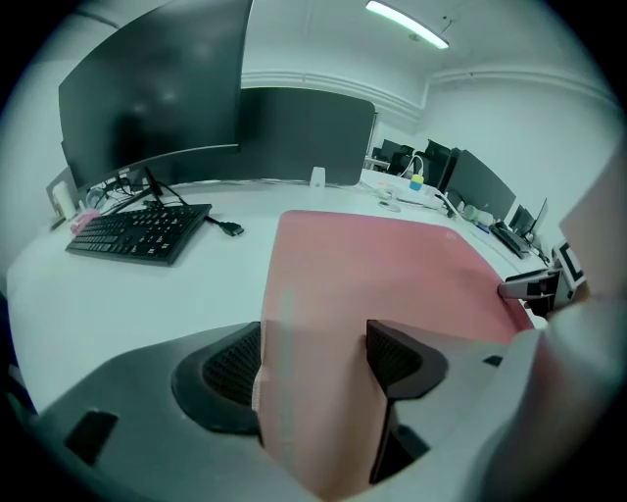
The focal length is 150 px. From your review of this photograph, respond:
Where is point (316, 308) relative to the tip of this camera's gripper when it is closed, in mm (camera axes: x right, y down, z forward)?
(-6, -2, 15)

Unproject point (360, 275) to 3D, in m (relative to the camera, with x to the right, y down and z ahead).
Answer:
(0.052, 0.028, 0.161)

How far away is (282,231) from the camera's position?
0.20 m

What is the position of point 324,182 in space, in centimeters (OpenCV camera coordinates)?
(2.9, -18.8, 38.9)

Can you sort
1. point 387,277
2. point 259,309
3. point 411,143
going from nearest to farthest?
1. point 259,309
2. point 387,277
3. point 411,143

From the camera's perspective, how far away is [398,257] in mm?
193

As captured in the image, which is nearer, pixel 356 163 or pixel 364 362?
pixel 364 362

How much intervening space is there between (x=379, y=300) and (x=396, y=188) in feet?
1.27

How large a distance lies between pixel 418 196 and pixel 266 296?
50.7 centimetres

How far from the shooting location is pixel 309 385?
0.08 meters

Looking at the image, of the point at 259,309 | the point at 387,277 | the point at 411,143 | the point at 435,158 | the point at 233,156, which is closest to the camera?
the point at 259,309

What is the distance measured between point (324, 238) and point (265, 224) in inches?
3.65

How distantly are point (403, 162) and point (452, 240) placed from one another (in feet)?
8.79

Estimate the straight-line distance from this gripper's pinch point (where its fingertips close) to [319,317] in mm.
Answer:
10

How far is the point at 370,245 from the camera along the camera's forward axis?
8.08 inches

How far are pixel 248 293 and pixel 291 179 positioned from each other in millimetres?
350

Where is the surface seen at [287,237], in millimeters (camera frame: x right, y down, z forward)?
(-36, -17, 196)

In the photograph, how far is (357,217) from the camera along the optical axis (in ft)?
0.88

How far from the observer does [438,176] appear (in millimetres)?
1084

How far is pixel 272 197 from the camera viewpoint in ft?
0.99

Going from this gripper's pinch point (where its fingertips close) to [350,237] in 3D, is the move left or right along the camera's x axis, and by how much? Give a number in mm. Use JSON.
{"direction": "right", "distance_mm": 45}

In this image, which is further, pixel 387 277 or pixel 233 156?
pixel 233 156

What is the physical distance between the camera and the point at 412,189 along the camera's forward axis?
0.42m

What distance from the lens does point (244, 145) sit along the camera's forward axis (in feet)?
1.00

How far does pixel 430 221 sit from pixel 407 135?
372.1cm

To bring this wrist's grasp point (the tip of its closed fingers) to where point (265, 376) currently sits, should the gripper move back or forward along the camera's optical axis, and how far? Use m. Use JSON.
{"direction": "back", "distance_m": 0.030}

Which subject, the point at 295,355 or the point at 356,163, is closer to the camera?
the point at 295,355
